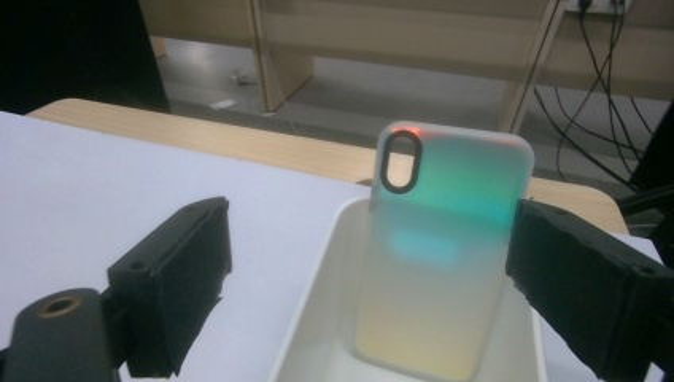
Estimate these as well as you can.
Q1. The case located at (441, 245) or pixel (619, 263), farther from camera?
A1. case located at (441, 245)

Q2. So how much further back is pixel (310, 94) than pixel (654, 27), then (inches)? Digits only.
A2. 34.5

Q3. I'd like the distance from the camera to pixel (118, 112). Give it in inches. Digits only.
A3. 20.5

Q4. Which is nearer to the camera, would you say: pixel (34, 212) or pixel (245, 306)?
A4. pixel (245, 306)

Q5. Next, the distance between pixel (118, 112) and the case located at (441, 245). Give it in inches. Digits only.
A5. 21.1

